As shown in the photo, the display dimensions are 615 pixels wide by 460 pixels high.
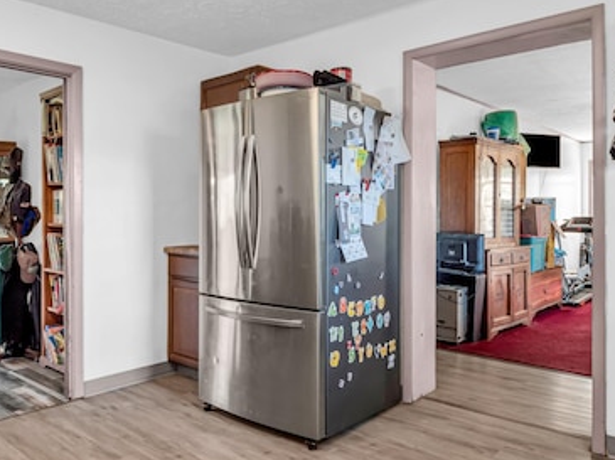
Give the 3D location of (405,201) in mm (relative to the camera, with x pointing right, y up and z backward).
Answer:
(602, 178, -3426)

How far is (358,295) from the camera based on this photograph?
3004 mm

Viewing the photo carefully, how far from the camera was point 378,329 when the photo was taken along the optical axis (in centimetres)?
318

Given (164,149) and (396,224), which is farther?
(164,149)

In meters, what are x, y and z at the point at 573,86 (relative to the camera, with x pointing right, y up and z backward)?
(2.65, 1.43, -5.57)

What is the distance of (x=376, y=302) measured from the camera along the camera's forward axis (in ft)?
10.4

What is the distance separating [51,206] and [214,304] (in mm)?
1935

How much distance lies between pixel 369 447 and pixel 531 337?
3.16 meters

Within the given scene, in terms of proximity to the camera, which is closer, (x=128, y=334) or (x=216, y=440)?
(x=216, y=440)

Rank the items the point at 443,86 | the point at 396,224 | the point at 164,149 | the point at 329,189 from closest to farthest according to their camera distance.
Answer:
the point at 329,189 < the point at 396,224 < the point at 164,149 < the point at 443,86

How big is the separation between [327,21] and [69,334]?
8.72 feet

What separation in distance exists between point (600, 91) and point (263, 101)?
1.67 metres

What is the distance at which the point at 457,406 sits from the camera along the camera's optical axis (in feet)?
11.3

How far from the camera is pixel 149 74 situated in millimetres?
3916

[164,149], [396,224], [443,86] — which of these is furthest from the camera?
[443,86]

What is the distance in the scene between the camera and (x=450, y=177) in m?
5.50

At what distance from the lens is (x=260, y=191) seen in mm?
2953

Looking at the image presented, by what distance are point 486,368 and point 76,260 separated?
3.13m

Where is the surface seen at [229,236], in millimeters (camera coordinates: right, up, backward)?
(-447, -39, -3108)

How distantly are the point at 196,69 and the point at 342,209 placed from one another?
2.08 metres

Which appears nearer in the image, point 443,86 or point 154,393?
point 154,393

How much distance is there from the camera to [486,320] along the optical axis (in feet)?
17.4

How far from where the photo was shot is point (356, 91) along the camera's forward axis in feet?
9.84
